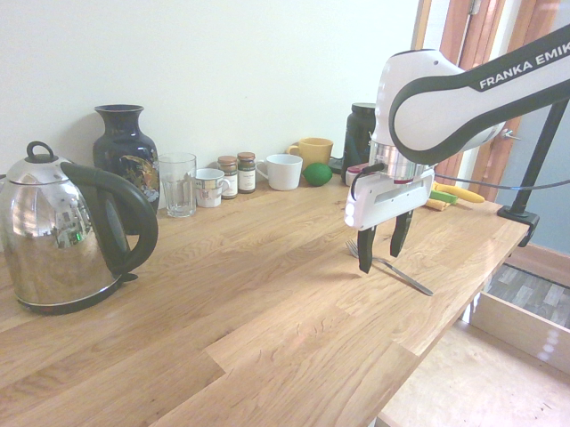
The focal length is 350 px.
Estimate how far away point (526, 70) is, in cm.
32.4
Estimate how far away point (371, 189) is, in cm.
51.5
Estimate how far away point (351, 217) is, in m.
0.532
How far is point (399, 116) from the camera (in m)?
0.405
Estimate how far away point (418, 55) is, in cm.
46.8
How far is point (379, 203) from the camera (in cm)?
54.1
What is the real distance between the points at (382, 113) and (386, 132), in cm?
2.9
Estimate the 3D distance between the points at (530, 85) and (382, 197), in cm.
25.1
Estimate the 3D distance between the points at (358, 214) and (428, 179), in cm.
18.0
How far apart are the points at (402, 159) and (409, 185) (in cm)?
8.2
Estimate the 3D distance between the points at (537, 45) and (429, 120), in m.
0.108
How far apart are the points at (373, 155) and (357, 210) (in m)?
0.095
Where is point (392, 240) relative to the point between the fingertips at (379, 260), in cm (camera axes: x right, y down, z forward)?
2.8, -3.4, 1.8
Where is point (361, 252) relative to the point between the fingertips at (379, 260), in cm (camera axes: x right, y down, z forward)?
-4.3, -1.9, -4.0
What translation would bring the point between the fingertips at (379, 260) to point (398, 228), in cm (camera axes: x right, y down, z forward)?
3.4, -5.9, 0.1
